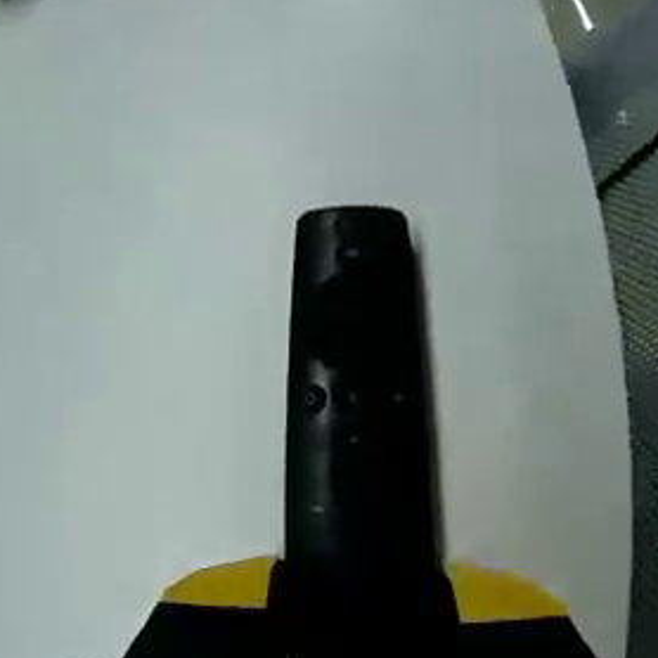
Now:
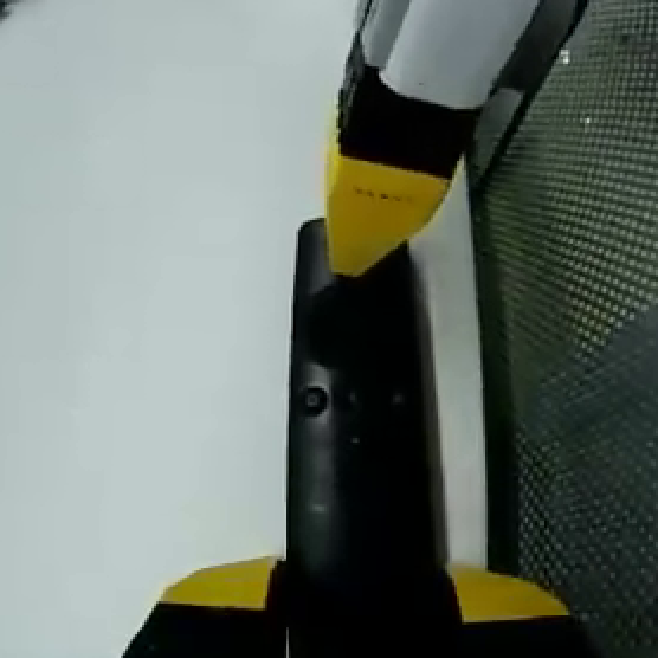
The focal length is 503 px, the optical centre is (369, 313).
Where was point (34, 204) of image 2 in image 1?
[121, 177]
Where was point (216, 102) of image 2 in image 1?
[322, 81]
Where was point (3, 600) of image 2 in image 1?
[107, 617]
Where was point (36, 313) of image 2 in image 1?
[137, 299]
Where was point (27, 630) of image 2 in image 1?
hidden
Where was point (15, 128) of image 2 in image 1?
[87, 94]
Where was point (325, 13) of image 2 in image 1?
out of view
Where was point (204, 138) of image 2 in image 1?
[315, 118]
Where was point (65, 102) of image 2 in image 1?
[144, 69]
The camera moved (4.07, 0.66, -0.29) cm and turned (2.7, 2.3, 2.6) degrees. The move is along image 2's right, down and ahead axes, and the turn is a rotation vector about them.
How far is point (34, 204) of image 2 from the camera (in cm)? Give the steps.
In image 1: (121, 177)
Lens distortion: too large to triangulate
Depth by eye ≈ 19.5 cm
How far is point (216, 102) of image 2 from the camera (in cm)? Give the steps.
In image 1: (322, 81)
Lens distortion: too large to triangulate
Depth by eye ≈ 22.8 cm
